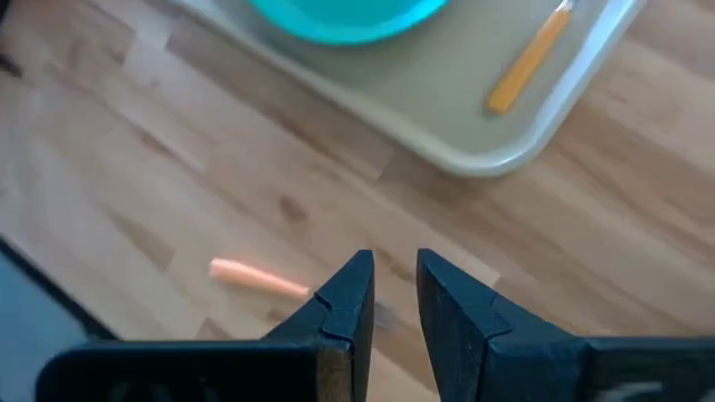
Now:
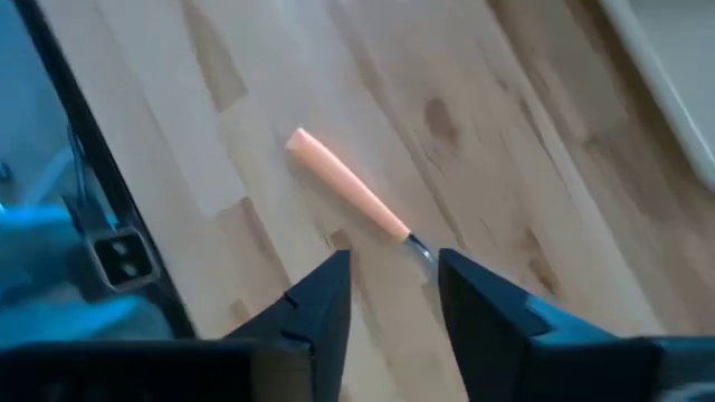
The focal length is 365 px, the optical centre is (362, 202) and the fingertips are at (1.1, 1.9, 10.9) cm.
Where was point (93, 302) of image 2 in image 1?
out of view
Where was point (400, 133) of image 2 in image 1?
[273, 230]
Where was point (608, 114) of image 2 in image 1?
[381, 154]
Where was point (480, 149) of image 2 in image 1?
[324, 213]
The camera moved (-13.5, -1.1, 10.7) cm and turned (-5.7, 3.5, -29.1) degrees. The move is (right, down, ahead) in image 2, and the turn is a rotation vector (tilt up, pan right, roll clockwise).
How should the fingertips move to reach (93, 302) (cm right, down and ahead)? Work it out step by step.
In image 1: out of view, so can't triangulate
Depth by eye ≈ 25.8 cm
Right of the camera ≈ -19.3 cm
Down from the camera ≈ 7.1 cm
From the fingertips = (right, down, depth) - fingertips = (-19.3, 7.1, 25.8) - (1.1, 1.9, 10.9) = (-20.4, 5.2, 14.9) cm
If I closed now, would that point be between the fingertips? no
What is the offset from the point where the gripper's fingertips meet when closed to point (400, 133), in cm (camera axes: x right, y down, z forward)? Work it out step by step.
In image 1: (273, 230)
Lens distortion: small
Without the rotation = (273, 230) rotated by (5.7, -3.5, 29.1) degrees = (256, 142)
Shift in x = 256 - 400 = -144 px
Pixels from centre = 256 - 362 = -106 px
Depth = (focal length × move right - pixels from centre × move ahead) / shift = (365 × (-13.5) - (-106) × 10.7) / (-144) = (-4927.5 - (-1134.2)) / (-144) = -3793.3 / (-144) = 26.3 cm
Right of the camera = (x - centre x) × depth / focal length = (400 - 362) × 26.3 / 365 = 2.7 cm
Down from the camera = (y - centre y) × depth / focal length = (133 - 202) × 26.3 / 365 = -5.0 cm
From the fingertips = (right, down, depth) - fingertips = (2.7, -5.0, 26.3) - (1.1, 1.9, 10.9) = (1.6, -6.9, 15.4) cm
If I closed now, would that point be between the fingertips? no
